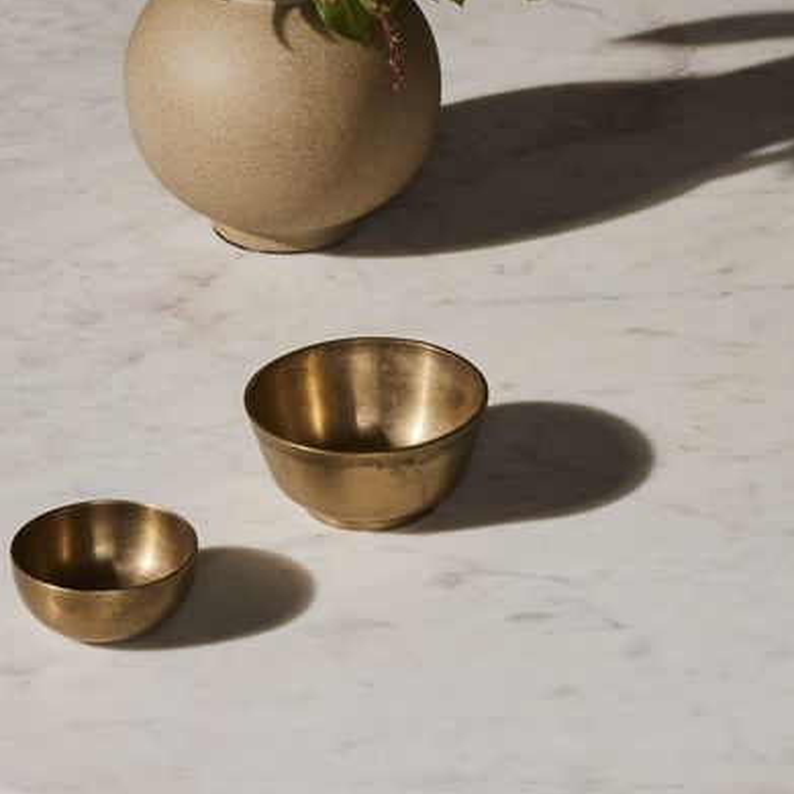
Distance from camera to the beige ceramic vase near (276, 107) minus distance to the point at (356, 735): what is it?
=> 0.32 m
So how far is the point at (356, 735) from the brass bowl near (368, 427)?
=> 0.26 m
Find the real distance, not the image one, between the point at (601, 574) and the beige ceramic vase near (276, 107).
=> 0.36 m
